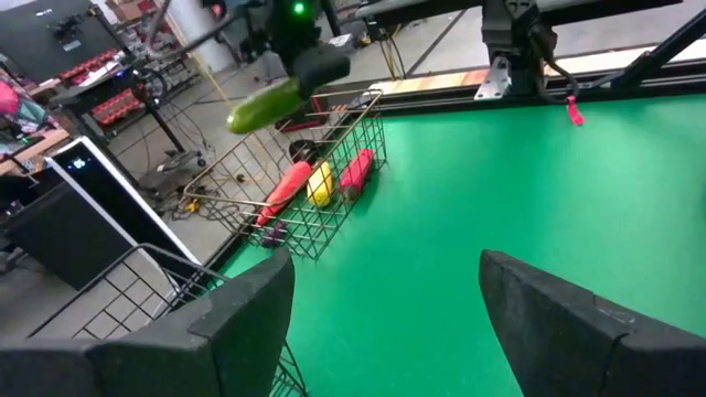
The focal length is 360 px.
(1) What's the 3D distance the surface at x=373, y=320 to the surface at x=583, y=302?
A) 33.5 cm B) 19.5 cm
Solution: A
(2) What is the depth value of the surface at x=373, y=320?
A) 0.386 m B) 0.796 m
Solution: A
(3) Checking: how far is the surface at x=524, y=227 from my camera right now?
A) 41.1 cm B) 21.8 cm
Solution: A
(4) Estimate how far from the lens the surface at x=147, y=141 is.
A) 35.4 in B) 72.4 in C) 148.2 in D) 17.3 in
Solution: C
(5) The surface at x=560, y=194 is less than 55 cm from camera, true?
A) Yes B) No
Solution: A
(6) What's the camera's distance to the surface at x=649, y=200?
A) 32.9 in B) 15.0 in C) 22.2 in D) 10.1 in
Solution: B
